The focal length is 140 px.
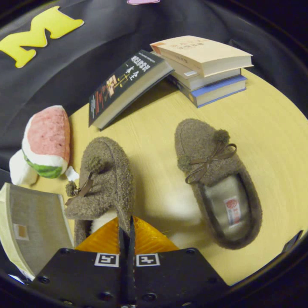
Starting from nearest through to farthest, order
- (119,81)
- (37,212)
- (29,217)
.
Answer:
(29,217) < (37,212) < (119,81)

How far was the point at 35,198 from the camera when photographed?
0.213 meters

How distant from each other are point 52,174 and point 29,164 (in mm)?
81

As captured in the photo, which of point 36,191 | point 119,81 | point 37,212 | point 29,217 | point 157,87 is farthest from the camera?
point 157,87

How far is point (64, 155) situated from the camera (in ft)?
0.969

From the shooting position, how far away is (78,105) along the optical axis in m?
0.534

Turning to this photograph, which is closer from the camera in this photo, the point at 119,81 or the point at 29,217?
the point at 29,217

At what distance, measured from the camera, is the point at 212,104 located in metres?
0.271

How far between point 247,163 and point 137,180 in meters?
0.206

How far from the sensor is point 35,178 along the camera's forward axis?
14.20 inches

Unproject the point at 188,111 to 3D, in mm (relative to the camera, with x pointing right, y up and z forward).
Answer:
(78, 107, 286)

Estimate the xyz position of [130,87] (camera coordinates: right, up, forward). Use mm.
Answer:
(-45, 167, 265)

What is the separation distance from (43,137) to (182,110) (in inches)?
14.16

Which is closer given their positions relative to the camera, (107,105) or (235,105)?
(235,105)

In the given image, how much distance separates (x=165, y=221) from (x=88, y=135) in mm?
327

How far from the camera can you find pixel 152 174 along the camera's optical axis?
0.808 feet

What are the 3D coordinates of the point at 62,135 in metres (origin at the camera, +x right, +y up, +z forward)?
(-0.253, 0.061, 0.322)

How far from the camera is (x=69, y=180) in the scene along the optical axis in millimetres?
311

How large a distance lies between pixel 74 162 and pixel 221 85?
425mm

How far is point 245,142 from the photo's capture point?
214 mm

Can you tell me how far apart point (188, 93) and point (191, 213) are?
27.0 cm

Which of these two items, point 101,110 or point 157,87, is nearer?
point 101,110

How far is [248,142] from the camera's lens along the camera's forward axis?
0.211m
